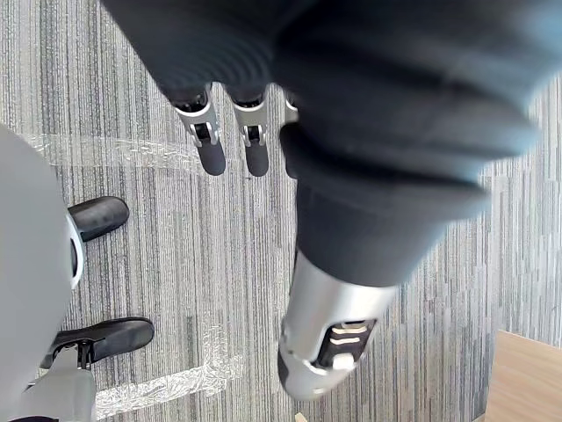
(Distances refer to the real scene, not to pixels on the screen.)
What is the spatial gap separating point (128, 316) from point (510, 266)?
5.501 ft

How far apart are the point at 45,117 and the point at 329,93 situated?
656 mm

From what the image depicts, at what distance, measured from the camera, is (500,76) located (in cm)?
4.1

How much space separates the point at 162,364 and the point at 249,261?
29.0 centimetres

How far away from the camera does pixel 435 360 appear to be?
106.5cm

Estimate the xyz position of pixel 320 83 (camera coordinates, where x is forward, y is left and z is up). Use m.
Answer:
(0.046, -0.005, 0.023)

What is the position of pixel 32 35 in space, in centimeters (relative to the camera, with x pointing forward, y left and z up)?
(47.7, 46.8, 33.3)

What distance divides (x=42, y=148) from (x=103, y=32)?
25.5cm

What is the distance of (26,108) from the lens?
1.565 ft

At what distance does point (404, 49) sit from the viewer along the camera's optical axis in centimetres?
4.2

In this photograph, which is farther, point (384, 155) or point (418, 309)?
point (418, 309)

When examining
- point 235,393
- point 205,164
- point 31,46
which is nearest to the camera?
point 205,164

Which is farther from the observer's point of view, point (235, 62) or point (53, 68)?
point (53, 68)

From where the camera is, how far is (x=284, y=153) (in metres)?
0.066

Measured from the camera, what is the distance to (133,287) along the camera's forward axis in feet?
1.820

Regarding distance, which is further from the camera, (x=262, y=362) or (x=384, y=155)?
(x=262, y=362)

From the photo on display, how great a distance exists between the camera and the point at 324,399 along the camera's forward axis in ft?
2.598

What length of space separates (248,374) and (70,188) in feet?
1.881

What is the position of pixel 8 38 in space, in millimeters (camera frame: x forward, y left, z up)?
(459, 498, 319)

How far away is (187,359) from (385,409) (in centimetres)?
73.1

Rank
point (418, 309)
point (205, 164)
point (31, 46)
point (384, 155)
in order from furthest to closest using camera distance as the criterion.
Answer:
point (418, 309), point (31, 46), point (205, 164), point (384, 155)

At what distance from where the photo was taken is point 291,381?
0.098 metres

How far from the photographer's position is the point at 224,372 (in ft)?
2.121
